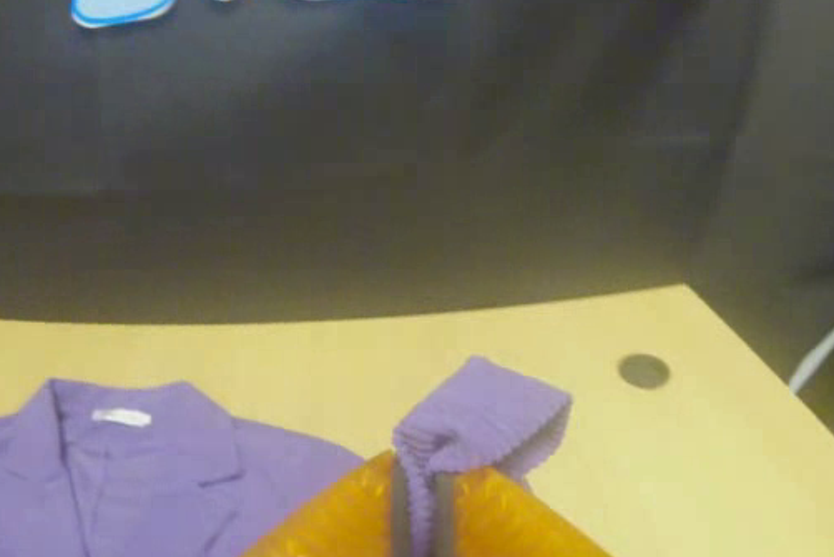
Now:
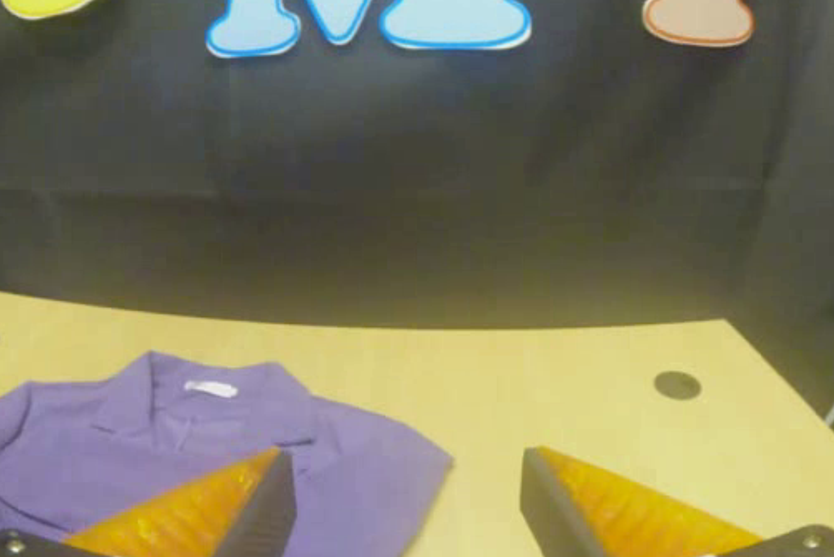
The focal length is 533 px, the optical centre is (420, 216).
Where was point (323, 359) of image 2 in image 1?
[244, 369]
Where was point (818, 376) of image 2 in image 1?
[786, 340]
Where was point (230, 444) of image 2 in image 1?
[149, 486]
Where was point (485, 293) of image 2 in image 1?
[420, 276]
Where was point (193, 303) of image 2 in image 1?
[99, 309]
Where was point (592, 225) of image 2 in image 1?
[537, 194]
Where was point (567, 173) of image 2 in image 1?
[506, 138]
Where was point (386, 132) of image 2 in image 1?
[288, 100]
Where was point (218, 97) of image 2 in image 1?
[91, 74]
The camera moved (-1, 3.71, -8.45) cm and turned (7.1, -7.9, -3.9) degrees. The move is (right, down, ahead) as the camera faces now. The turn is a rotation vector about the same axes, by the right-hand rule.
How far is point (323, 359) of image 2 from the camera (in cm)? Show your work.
In image 1: (244, 369)
Lens distortion: too large to triangulate
Estimated depth ≈ 54.5 cm
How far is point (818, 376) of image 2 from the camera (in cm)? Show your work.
In image 1: (786, 340)
Lens distortion: too large to triangulate
Estimated depth ≈ 54.7 cm
